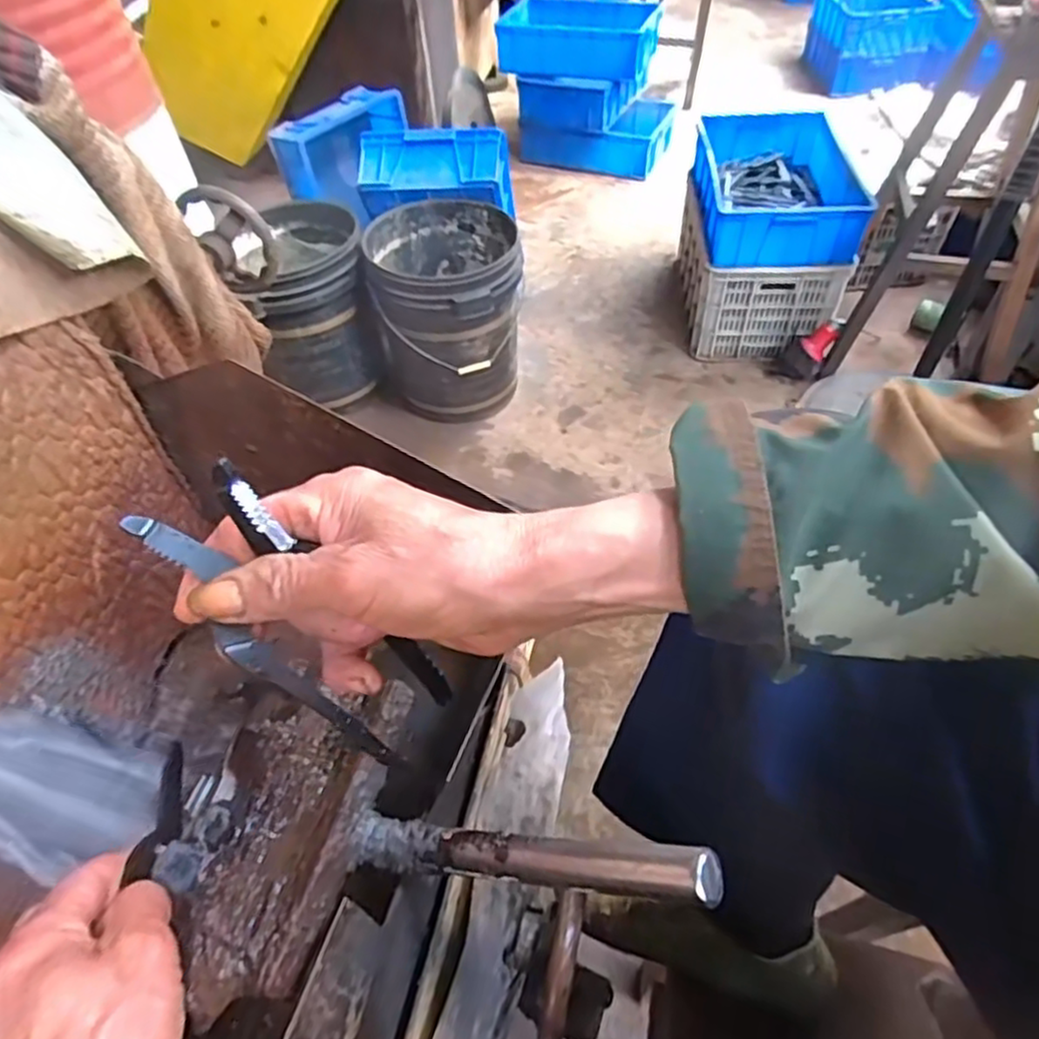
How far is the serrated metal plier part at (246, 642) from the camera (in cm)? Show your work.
Edges: (123, 517), (403, 761)
Real size ≈ 14.9 cm
Size in the image = √((403 - 123)² + (761 - 517)²) = 371 px
Focal length ≈ 690 px
Depth = focal length · real size / size in the image = 690 · 14.9 / 371 = 27.7 cm
